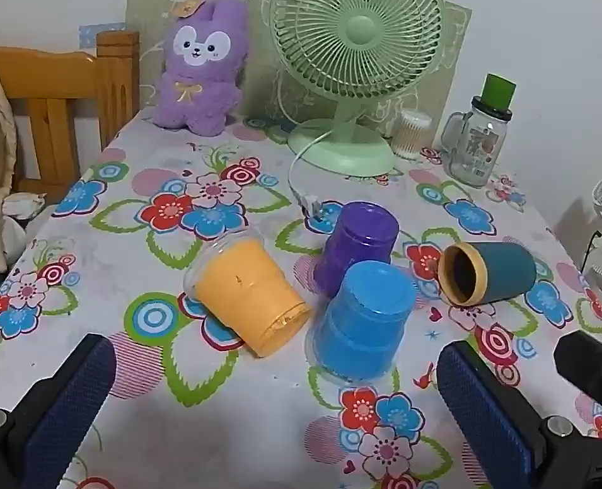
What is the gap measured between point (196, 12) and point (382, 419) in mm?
596

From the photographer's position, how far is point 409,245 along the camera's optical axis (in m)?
0.447

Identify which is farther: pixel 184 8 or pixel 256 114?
pixel 256 114

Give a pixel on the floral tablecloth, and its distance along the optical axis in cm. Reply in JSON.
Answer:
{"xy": [207, 417], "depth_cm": 24.6}

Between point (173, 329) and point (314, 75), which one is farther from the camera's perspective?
point (314, 75)

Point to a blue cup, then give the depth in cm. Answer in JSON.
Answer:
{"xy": [364, 322], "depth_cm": 25.3}

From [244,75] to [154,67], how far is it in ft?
0.541

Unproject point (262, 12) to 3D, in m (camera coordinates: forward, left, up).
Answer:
(0.557, 0.058, 0.383)

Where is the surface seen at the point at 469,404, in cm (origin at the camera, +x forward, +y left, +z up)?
(9.2, -4.6, -4.4)

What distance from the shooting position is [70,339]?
0.263 meters

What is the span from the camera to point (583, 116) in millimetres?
672

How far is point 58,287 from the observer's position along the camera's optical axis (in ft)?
0.979

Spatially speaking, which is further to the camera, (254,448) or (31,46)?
(31,46)

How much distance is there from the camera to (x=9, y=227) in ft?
1.728

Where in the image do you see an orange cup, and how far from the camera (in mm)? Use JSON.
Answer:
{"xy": [248, 294], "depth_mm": 272}

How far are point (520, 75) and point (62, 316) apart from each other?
0.827 m

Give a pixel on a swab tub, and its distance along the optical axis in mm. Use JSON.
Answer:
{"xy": [415, 133], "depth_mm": 623}

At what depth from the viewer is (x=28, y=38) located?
525 millimetres

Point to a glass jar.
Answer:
(481,140)

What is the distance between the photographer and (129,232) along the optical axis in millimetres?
375

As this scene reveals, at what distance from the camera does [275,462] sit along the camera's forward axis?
0.752 ft

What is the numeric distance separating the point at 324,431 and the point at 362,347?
67 mm

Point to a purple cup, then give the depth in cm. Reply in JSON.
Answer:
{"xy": [358, 247], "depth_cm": 31.4}
